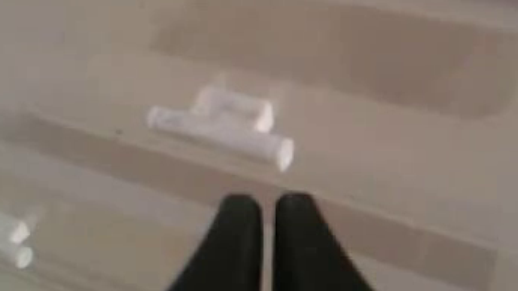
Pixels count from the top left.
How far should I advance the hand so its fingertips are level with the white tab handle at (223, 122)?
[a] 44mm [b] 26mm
b
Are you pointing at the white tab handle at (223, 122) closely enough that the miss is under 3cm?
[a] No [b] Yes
b
